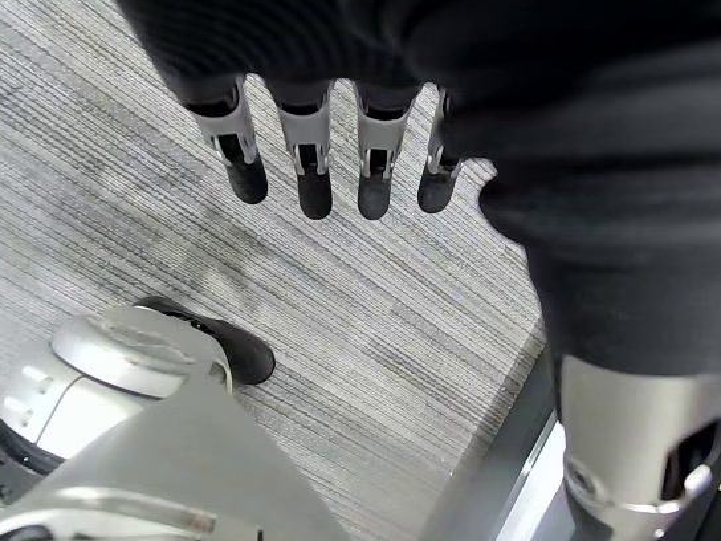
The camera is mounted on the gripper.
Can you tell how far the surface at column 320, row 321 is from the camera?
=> Somewhere near 538 millimeters.
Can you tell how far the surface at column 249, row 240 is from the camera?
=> Somewhere near 516 millimeters.
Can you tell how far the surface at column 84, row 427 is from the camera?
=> Somewhere near 183 millimeters.
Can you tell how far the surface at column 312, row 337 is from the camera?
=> Somewhere near 536 millimeters.
